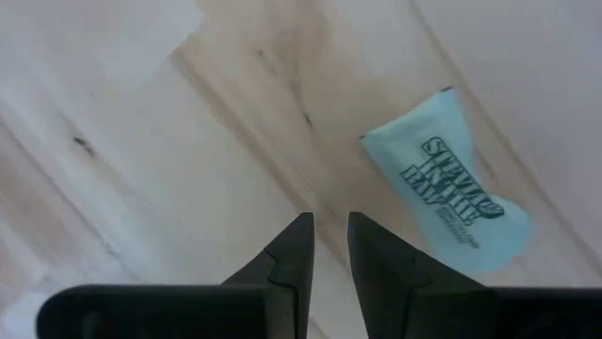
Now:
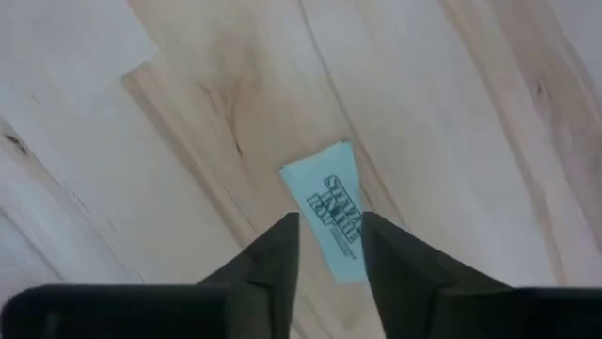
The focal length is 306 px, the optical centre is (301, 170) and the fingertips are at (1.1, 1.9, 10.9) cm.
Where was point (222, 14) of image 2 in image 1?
out of view
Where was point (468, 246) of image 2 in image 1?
out of view
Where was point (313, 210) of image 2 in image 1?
[410, 187]
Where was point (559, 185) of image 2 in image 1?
out of view
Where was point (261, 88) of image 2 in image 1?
[327, 40]
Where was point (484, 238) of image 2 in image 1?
out of view
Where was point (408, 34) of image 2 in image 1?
out of view
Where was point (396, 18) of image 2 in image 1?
out of view
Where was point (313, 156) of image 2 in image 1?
[405, 116]
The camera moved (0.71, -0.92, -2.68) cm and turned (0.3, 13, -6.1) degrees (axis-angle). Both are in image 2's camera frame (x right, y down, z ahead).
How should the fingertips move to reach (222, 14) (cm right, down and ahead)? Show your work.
Match in image 1: out of view, so can't triangulate
Depth ~ 12.3 cm
Right of the camera = (x - centre x) * depth / focal length = (222 - 301) * 12.3 / 306 = -3.2 cm
Down from the camera = (y - centre y) * depth / focal length = (14 - 170) * 12.3 / 306 = -6.3 cm
Offset = (right, down, depth) - fingertips = (-3.2, -6.3, 12.3) - (1.1, 1.9, 10.9) = (-4.3, -8.2, 1.4) cm
If I closed now, would that point be between the fingertips? no
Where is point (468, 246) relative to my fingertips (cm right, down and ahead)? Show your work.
Match in image 1: out of view, so can't triangulate
Depth ~ 14.8 cm
Right of the camera = (x - centre x) * depth / focal length = (468 - 301) * 14.8 / 306 = 8.1 cm
Down from the camera = (y - centre y) * depth / focal length = (246 - 170) * 14.8 / 306 = 3.7 cm
Offset = (right, down, depth) - fingertips = (8.1, 3.7, 14.8) - (1.1, 1.9, 10.9) = (7.0, 1.8, 3.9) cm
If I closed now, would that point be between the fingertips? no
